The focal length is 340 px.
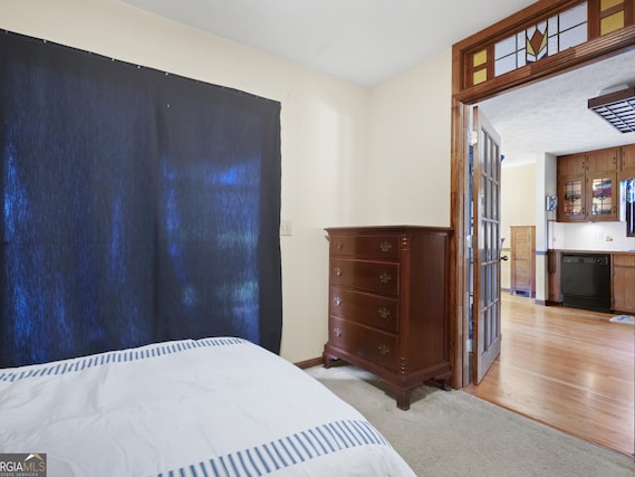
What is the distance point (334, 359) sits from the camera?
2.78 m

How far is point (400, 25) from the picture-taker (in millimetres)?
2190

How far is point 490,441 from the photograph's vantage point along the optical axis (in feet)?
5.85

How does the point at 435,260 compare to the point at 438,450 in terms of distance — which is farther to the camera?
the point at 435,260

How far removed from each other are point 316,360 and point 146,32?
2639mm

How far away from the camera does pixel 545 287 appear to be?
540cm

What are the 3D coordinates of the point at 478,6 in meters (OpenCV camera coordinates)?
(0.97, -1.40, 2.00)

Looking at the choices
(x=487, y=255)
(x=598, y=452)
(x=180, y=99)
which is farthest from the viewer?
(x=487, y=255)

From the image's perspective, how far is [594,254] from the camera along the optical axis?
4.96 meters

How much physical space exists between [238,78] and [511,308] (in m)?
5.01

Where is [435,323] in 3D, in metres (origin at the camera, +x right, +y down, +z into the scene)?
(0.84, 0.60, 2.34)

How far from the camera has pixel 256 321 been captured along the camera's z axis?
252cm

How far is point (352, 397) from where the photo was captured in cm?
230

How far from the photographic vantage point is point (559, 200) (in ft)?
18.8

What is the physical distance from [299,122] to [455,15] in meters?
1.30

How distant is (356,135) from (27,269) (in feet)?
8.33

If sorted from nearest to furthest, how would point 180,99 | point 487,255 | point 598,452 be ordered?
point 598,452
point 180,99
point 487,255

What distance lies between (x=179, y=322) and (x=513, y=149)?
5.41 m

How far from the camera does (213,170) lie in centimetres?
234

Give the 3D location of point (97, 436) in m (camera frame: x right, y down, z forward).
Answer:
(-0.48, 0.44, 0.77)

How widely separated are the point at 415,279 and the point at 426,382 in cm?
88

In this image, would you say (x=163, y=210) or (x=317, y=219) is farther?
(x=317, y=219)

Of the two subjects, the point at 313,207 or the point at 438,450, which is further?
the point at 313,207
